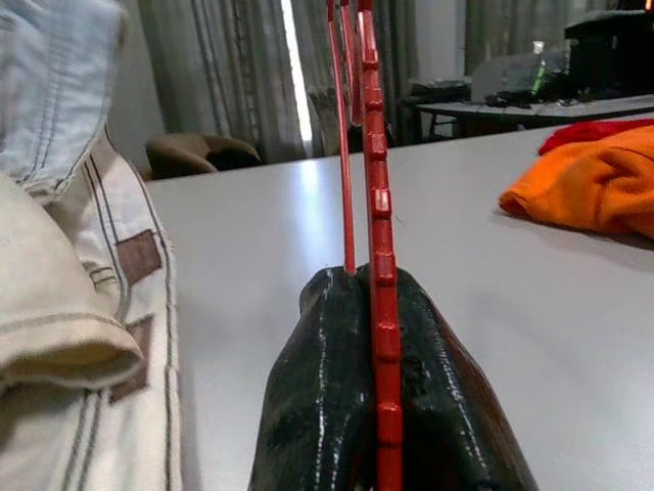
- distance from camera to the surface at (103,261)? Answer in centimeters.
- Its depth is about 22.1 cm.
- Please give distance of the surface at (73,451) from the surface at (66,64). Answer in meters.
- Approximately 0.196 m.
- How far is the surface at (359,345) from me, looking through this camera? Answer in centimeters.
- The depth is 6.5 cm.
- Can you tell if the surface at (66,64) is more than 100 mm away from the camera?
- Yes
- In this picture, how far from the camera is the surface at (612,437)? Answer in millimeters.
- Looks like 168 mm.
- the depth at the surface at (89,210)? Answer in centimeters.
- I'd say 22.8 cm.
